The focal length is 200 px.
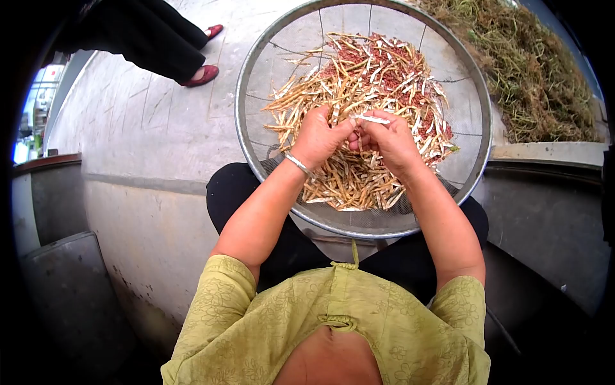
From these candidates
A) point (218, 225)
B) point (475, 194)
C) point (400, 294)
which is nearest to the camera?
point (400, 294)

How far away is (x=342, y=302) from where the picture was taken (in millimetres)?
236

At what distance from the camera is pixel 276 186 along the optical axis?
0.268m

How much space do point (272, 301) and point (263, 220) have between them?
120mm

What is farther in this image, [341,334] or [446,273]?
[446,273]

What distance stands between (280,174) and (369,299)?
204 millimetres

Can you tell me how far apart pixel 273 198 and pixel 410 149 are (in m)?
0.201

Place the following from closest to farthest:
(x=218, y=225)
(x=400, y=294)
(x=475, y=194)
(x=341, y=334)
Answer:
(x=341, y=334), (x=400, y=294), (x=218, y=225), (x=475, y=194)

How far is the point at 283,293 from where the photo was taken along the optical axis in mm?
213

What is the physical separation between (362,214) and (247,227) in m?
0.219

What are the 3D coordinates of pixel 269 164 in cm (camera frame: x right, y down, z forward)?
(-8.7, -6.0, 36.5)

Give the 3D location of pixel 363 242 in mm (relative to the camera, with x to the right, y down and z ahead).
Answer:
(186, 181, 751)

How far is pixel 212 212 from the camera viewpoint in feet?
1.063

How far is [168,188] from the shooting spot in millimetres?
861

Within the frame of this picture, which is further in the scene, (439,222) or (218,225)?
(218,225)

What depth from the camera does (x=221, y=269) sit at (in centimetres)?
25.1

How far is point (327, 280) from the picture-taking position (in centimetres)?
26.7

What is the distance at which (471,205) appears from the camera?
0.312 meters

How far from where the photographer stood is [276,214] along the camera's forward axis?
288mm

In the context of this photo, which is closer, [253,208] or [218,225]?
[253,208]

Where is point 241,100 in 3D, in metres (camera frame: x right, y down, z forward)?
(-0.141, -0.181, 0.326)

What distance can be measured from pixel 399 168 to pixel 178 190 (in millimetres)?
1013

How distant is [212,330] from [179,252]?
1.105 metres
